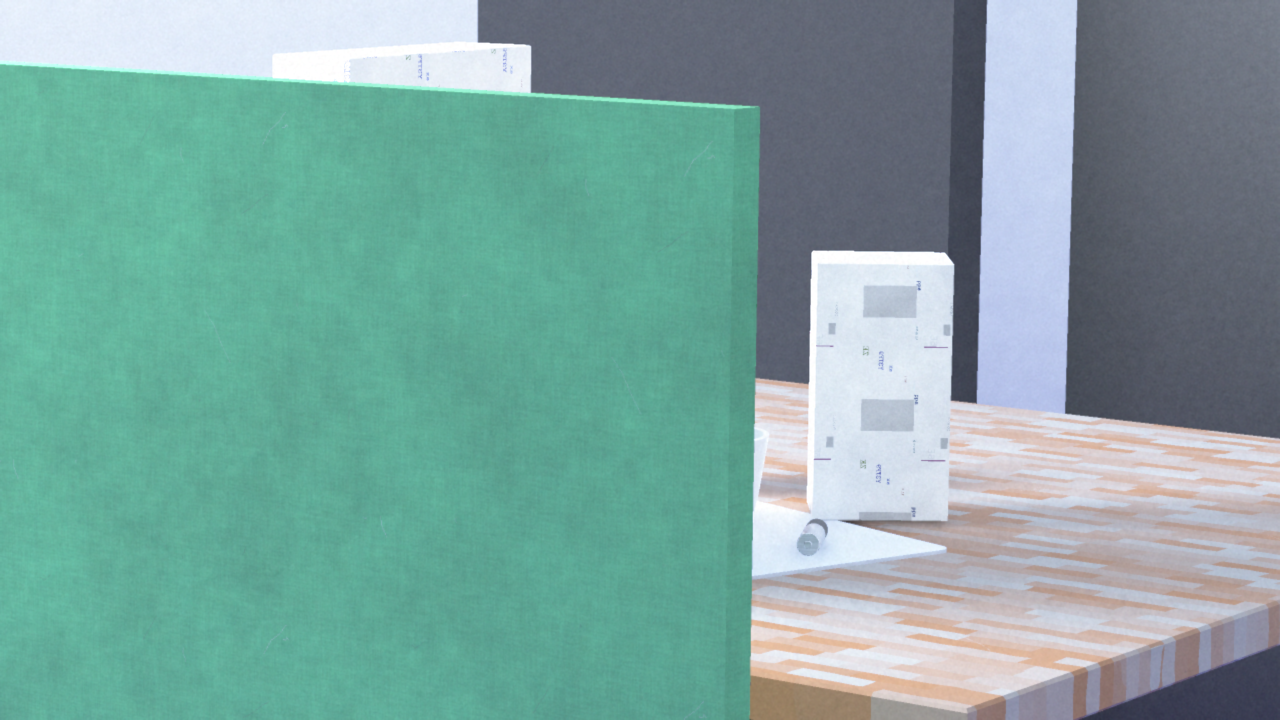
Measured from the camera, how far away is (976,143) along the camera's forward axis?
388.7 centimetres

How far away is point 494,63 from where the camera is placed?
2.167 meters

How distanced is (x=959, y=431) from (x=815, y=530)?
20.26 inches

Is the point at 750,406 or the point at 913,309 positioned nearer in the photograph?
the point at 750,406

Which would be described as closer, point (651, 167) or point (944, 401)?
point (651, 167)

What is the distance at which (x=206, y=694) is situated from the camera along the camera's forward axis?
178.3cm

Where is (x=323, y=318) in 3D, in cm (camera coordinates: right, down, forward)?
(-15.3, -2.0, 170.9)

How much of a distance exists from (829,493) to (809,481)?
0.145ft

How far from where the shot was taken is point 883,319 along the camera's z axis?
2.265 m

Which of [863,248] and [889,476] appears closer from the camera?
[889,476]

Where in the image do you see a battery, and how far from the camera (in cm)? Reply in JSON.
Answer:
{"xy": [812, 537], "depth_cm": 216.2}

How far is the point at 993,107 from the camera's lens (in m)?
6.195

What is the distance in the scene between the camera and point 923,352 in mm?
2268

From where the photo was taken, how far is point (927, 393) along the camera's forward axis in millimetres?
2272

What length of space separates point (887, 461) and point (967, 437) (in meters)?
0.373

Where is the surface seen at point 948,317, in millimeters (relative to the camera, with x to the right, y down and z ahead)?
(198, -27, 2265)

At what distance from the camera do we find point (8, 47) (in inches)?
221.67

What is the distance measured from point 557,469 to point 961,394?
7.585ft
